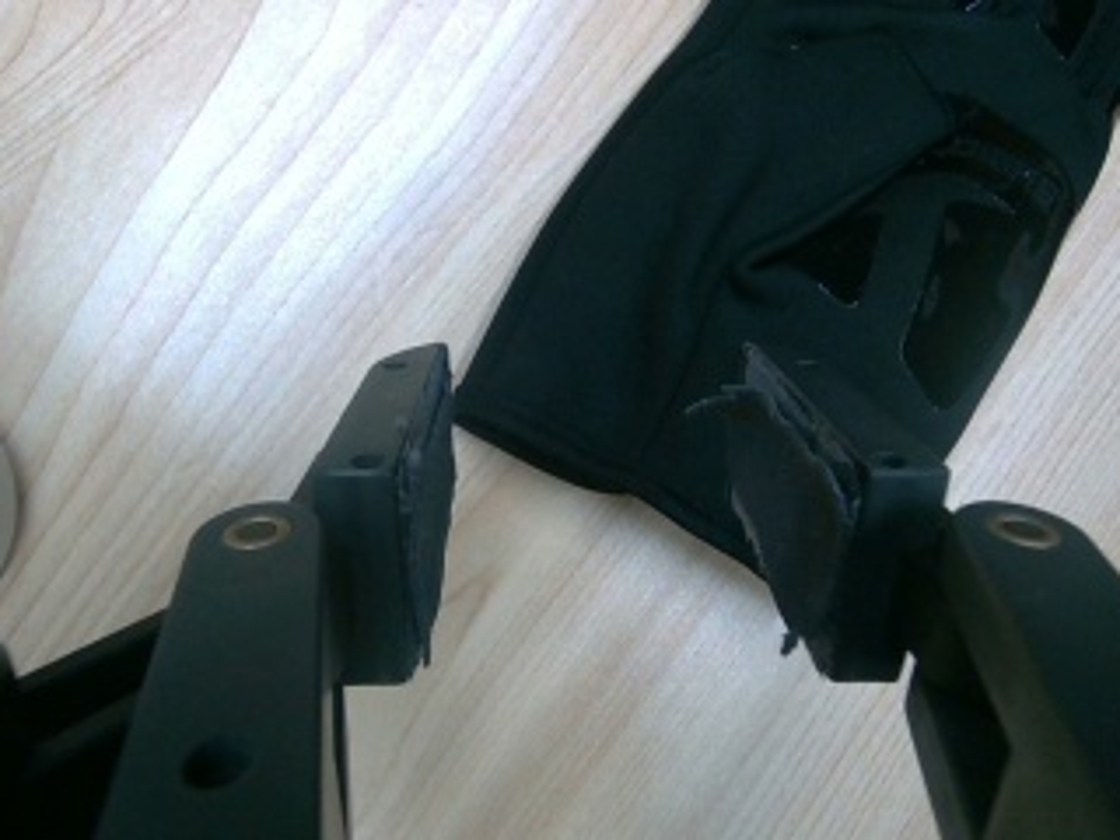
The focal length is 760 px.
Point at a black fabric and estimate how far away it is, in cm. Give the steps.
Location: (834, 183)
Opposite edges: (621, 119), (1021, 320)
Apparent size = √((1021 - 621)² + (320 - 119)²) = 448 px
Actual size ≈ 9.8 cm
Distance from the camera = focal length · actual size / apparent size = 760 · 9.8 / 448 = 16.6 cm
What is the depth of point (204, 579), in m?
0.07
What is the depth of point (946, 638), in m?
0.07
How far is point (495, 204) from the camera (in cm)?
17.4
